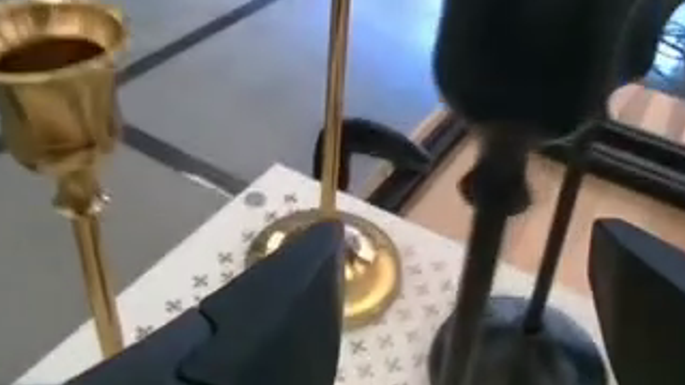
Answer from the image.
Tell me: which way should the gripper move sideways to avoid the black stem at pixel (555, 227), left or right?
Answer:
left
Would moving the gripper ahead by 300 millimetres leave its fingertips short of the black holder at pixel (540, 383)?
Answer:
no
Which way along the left-right axis of the frame is the black holder at pixel (540, 383) from the hand?
Answer:
right
In which vertical direction, as seen in the image, should the gripper move to get closer to the black holder at pixel (540, 383)?
Answer:
down
